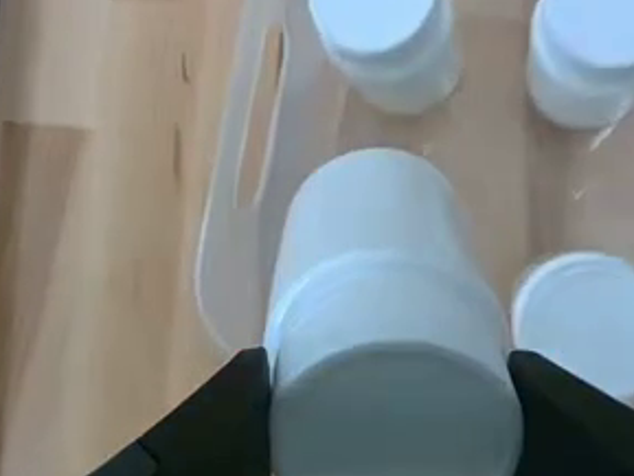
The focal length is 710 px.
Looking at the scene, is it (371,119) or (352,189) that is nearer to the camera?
(352,189)

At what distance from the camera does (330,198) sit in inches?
5.54

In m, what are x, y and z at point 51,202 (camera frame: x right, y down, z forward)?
(-0.114, -0.015, 0.308)

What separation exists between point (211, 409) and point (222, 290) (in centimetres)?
20.4

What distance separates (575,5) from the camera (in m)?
0.183

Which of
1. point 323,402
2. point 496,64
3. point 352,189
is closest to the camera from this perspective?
point 323,402

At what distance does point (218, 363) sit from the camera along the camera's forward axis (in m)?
0.285

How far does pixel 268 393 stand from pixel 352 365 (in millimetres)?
12

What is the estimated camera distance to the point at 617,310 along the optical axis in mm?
177

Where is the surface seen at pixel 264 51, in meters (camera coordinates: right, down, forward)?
(-0.021, -0.074, 0.286)

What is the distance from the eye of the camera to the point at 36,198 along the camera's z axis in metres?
0.310

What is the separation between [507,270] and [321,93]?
0.324 ft

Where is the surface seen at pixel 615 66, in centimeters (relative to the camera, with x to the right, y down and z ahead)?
(7.6, -4.3, 18.0)

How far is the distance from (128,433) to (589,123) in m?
0.216

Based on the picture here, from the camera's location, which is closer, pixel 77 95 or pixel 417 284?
pixel 417 284

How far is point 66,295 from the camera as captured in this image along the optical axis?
0.997ft

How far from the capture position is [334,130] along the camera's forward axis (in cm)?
27.7

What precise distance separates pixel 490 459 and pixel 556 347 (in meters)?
0.093

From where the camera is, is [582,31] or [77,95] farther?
[77,95]

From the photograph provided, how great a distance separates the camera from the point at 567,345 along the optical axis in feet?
0.588

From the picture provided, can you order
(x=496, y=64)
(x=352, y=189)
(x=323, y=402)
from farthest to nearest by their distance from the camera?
(x=496, y=64), (x=352, y=189), (x=323, y=402)

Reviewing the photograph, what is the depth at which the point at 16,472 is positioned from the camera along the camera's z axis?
30.6cm
